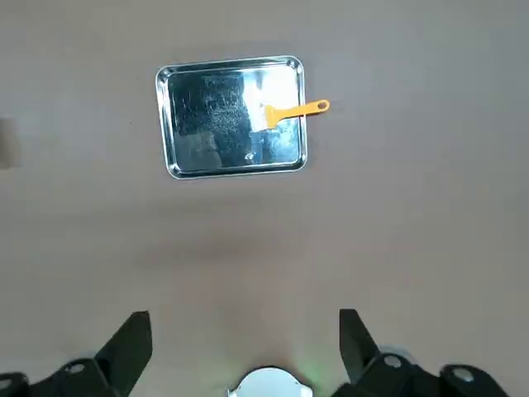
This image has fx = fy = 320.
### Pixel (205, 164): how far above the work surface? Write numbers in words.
Zero centimetres.

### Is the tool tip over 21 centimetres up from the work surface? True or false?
True.

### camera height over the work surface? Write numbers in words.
Sixty-two centimetres.

